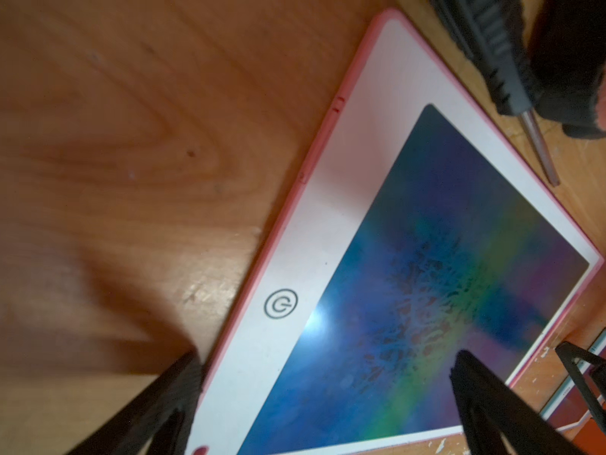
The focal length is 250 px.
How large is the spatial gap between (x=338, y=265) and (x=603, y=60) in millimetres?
108

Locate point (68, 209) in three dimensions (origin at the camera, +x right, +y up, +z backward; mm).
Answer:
(-57, 4, -68)

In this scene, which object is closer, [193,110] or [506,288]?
[193,110]

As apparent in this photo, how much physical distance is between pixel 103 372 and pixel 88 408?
15 mm

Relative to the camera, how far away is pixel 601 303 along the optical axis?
0.252 m

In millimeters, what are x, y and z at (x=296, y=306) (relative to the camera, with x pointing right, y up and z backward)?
(-2, -28, -100)

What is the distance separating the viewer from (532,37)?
93 mm

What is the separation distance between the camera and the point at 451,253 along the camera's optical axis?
0.123 meters

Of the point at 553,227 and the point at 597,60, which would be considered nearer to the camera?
the point at 597,60

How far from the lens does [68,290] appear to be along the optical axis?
7.6 centimetres

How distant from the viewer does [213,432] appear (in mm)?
112

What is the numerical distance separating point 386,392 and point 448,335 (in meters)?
0.050

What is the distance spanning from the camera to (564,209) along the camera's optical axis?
0.150 meters

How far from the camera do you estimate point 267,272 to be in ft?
0.295

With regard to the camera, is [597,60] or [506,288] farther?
[506,288]

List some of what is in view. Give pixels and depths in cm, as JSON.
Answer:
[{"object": "power symbol", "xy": [281, 303], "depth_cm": 9.7}]

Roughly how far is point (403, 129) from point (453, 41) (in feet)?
0.103

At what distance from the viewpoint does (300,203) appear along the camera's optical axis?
8.5 centimetres
